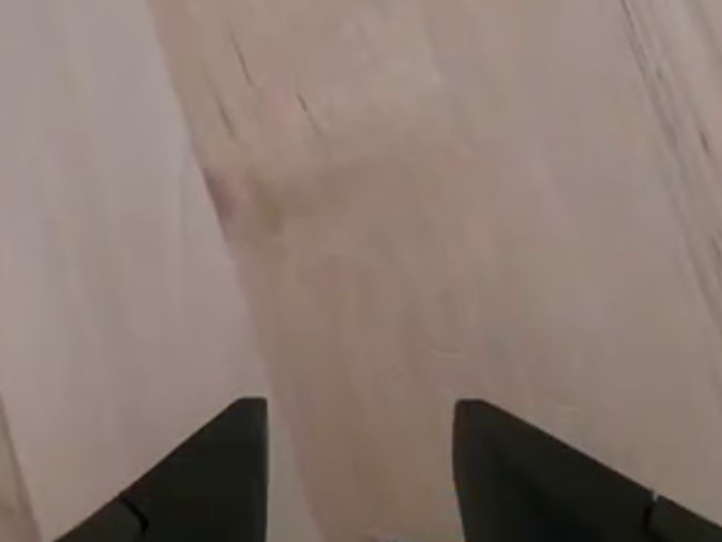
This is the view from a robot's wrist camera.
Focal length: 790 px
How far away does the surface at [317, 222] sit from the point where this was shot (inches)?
5.7 inches
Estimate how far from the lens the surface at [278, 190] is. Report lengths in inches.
5.7 inches
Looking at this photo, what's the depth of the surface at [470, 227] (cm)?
14.7 centimeters
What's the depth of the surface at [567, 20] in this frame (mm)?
155 millimeters
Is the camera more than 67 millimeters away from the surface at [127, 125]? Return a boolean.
True
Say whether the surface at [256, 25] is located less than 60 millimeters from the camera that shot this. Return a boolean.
False
